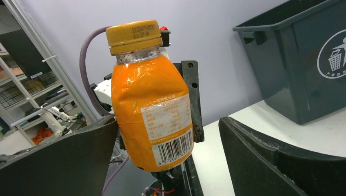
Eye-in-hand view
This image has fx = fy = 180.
The yellow-orange cap at 134,34 — how wide is it in reality, in cm?
Answer:
1.9 cm.
The yellow-orange cap at 134,34 — depth?
(A) 5.8 cm (B) 12.0 cm (C) 50.7 cm (D) 24.6 cm
Answer:
B
how long the yellow-orange cap at 134,34 is?
(A) 6.9 cm (B) 3.8 cm
Answer:
B
